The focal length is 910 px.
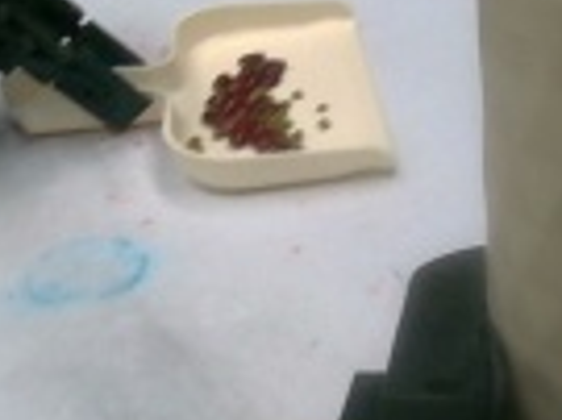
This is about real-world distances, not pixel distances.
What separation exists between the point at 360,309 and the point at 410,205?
7.2 centimetres

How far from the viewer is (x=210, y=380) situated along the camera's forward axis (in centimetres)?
34.1

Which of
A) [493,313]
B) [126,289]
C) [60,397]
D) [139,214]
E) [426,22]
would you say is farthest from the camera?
[426,22]

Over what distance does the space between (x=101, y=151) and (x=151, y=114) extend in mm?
34

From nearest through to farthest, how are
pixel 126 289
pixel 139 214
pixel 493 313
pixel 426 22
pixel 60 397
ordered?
pixel 493 313, pixel 60 397, pixel 126 289, pixel 139 214, pixel 426 22

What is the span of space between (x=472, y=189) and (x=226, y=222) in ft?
0.36

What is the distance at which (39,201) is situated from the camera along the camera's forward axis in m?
0.45

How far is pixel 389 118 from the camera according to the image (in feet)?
1.55

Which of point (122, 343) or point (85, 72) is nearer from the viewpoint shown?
point (122, 343)

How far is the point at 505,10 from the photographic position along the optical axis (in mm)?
71

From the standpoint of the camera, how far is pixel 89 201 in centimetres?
44.6

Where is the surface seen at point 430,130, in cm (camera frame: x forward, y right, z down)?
(45.9, 7.6, -4.0)

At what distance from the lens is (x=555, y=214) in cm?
7.5

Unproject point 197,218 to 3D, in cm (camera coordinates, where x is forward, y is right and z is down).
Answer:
(42.5, -3.4, 0.4)

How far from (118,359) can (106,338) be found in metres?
0.01

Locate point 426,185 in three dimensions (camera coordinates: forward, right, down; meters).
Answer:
(0.422, 0.068, -0.012)

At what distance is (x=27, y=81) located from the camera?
0.48 meters

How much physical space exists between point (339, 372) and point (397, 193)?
0.12 meters

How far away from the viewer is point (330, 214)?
0.41 m

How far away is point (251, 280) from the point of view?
0.38 m

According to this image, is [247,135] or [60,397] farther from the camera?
[247,135]

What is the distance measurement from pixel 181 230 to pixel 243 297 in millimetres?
57

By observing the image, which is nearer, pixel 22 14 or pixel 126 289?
pixel 126 289
